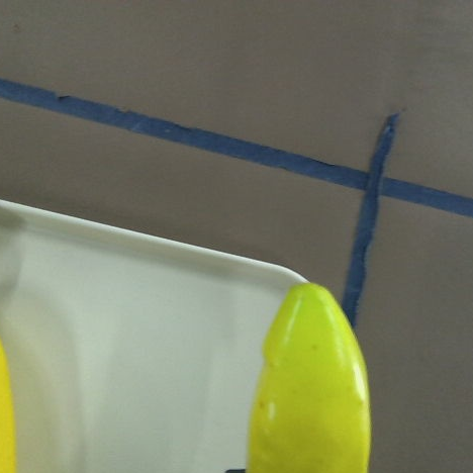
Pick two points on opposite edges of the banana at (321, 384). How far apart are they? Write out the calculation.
Actual size ≈ 3.3 cm
Opposite edges: (258, 384), (367, 384)
Size in pixels = 367 - 258 = 109 px
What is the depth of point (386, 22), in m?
0.253
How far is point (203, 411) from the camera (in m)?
0.227
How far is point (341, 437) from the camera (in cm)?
13.0
